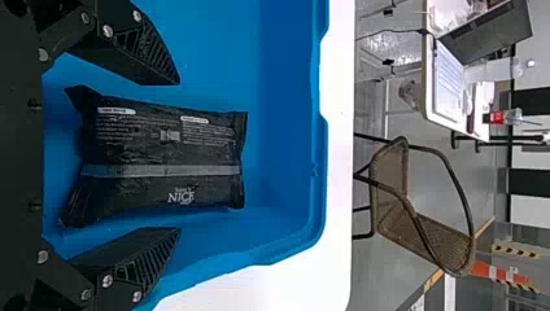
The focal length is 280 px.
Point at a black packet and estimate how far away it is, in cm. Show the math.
Location: (162, 150)
Opposite edges: (84, 156), (241, 161)
Size in the image = √((241 − 84)² + (161 − 156)²) = 157 px
Physical size ≈ 11.2 cm
Distance = focal length × physical size ÷ size in the image = 280 × 11.2 ÷ 157 = 20.0 cm
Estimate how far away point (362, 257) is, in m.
2.132
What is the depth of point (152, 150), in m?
0.186
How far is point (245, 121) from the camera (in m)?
0.252
